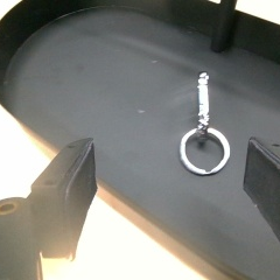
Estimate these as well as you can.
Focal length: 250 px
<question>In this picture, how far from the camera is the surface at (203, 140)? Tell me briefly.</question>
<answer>Seen from the camera, the surface at (203, 140) lies at a depth of 16.4 cm.</answer>
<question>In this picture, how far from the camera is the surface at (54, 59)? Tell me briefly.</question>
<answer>Seen from the camera, the surface at (54, 59) lies at a depth of 21.3 cm.</answer>
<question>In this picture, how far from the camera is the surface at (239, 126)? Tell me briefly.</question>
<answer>Seen from the camera, the surface at (239, 126) lies at a depth of 16.8 cm.</answer>
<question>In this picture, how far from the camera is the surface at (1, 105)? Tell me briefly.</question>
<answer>Seen from the camera, the surface at (1, 105) lies at a depth of 17.7 cm.</answer>
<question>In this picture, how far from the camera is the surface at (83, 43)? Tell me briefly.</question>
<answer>Seen from the camera, the surface at (83, 43) lies at a depth of 21.9 cm.</answer>
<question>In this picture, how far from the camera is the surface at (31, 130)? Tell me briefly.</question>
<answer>Seen from the camera, the surface at (31, 130) lies at a depth of 17.7 cm.</answer>
